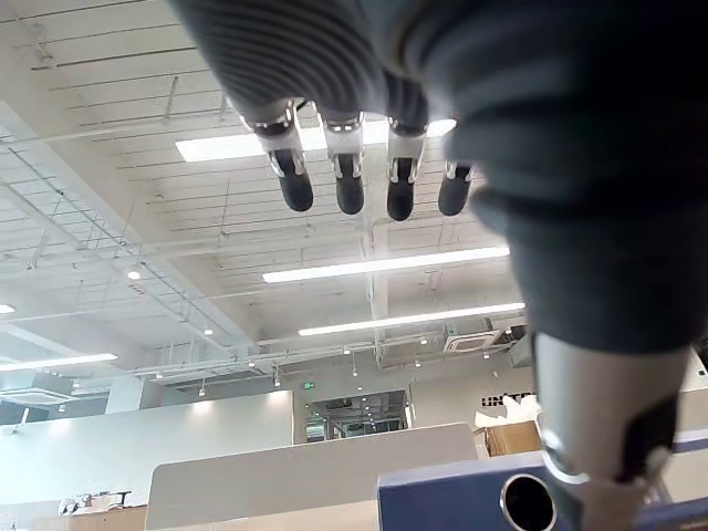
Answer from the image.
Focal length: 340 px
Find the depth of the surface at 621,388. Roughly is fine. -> 63 millimetres
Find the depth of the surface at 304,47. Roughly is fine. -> 69 millimetres
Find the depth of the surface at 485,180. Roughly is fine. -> 62 millimetres
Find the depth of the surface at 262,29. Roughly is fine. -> 67 millimetres
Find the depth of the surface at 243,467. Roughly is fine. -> 951 millimetres
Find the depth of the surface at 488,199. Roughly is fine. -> 62 millimetres
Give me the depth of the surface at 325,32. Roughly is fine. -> 66 millimetres
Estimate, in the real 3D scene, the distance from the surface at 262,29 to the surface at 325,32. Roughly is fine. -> 12 millimetres
